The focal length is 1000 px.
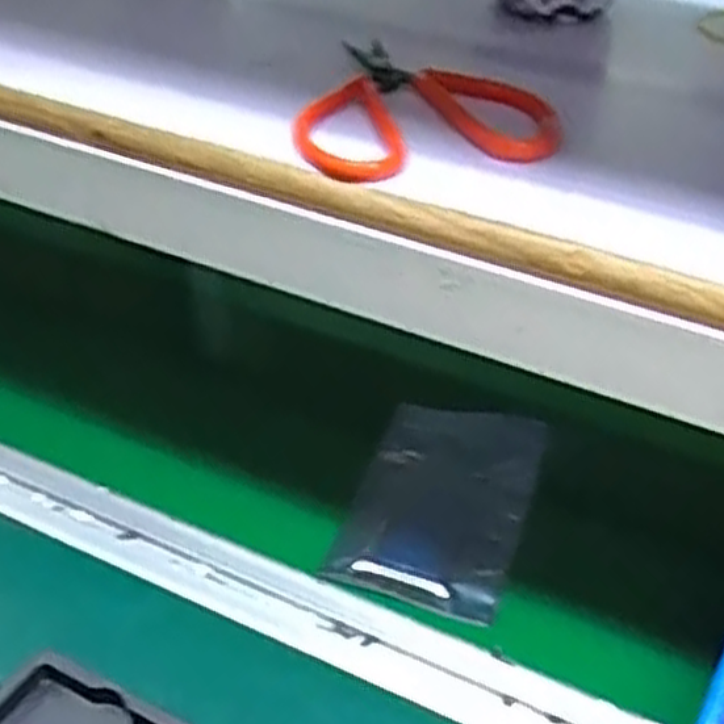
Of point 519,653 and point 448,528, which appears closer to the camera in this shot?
point 519,653

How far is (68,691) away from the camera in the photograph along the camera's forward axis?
45.0cm

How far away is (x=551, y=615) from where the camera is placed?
0.505m

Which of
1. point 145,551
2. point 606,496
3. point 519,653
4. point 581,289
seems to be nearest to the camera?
point 581,289

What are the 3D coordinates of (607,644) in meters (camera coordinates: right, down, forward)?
(0.128, 0.147, 0.510)

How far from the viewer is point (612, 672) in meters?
0.498

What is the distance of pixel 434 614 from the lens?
0.490 m

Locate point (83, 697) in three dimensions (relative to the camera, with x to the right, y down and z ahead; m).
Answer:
(-0.124, 0.149, 0.444)

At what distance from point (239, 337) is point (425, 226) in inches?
21.49

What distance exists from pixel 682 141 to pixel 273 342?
0.447 m

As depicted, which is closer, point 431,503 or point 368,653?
point 368,653

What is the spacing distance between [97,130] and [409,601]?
26.3cm

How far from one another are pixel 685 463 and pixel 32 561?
39.2 centimetres

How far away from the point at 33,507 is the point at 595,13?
0.392m

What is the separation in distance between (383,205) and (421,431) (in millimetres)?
246

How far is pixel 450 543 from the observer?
529mm

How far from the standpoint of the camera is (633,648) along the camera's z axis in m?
0.515

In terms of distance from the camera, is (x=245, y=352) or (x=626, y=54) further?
(x=245, y=352)

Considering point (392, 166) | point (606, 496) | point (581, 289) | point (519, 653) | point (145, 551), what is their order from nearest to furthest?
point (581, 289) → point (392, 166) → point (519, 653) → point (145, 551) → point (606, 496)

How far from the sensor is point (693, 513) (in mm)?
618

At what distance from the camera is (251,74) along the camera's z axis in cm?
81.5

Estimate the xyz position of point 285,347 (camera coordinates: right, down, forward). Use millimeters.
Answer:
(-67, -12, 885)

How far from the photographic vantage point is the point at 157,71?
0.776 metres
